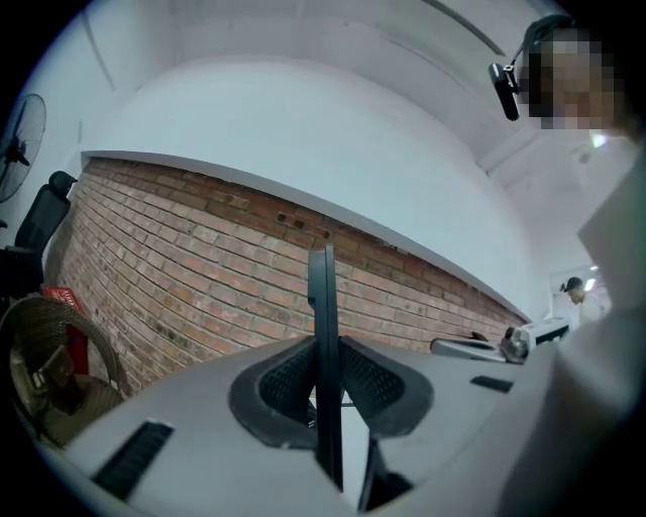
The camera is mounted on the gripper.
Range to the point at (323, 303) (cm)? No need to be exact.
11 cm
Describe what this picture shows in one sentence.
A wide-angle view past a dark gripper shows a pale tabletop in front of a brick and white wall, with a fan, a dark chair and a woven basket on the left and a person with a blurred face wearing a head-mounted device at the upper right.
Find out if pixel (214, 323) is farther than 90 cm from the camera
True or false?
false
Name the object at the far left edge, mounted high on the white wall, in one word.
Fan
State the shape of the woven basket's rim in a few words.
Round
